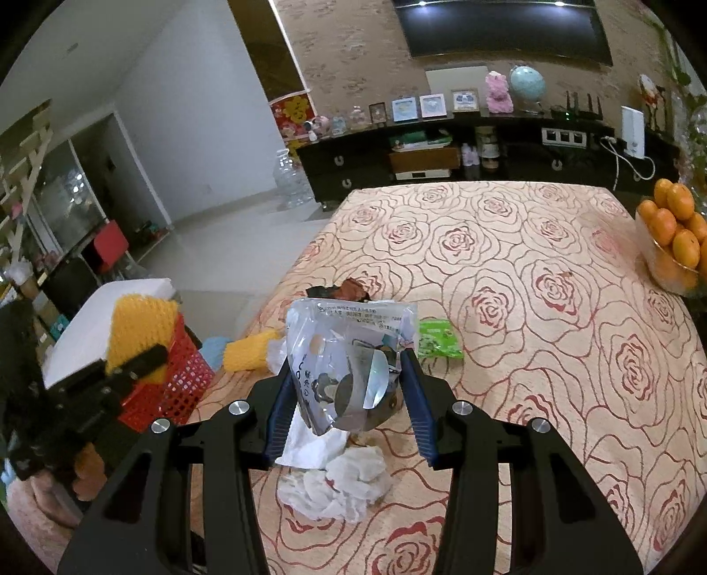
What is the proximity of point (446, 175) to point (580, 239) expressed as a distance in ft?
3.57

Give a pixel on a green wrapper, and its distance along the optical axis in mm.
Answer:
(437, 340), 256 mm

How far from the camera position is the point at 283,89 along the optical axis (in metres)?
1.49

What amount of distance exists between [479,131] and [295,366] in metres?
1.47

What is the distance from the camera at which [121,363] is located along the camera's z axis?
0.15 metres

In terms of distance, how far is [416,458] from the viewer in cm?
18.9

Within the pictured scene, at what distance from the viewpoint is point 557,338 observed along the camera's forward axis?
0.719 feet

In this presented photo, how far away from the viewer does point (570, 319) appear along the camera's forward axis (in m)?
0.23

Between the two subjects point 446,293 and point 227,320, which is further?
point 227,320

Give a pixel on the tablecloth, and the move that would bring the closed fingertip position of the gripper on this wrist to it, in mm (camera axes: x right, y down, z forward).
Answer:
(530, 274), offset (227, -58, 164)

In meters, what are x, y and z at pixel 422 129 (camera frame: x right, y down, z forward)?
(0.343, -0.778, 1.114)

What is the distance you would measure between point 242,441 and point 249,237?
1.87 metres

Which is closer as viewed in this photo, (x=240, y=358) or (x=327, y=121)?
(x=240, y=358)

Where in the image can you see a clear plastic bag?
[349,358]

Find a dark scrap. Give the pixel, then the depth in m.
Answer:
(340, 289), 0.261 m

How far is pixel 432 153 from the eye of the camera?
1.20 meters

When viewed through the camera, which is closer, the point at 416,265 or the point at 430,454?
the point at 430,454

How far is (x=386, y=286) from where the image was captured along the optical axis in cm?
35.8

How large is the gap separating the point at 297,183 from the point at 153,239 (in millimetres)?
2869

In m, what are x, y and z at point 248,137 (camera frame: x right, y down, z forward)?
(-0.855, -1.289, 1.908)

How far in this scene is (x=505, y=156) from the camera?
1.02 meters
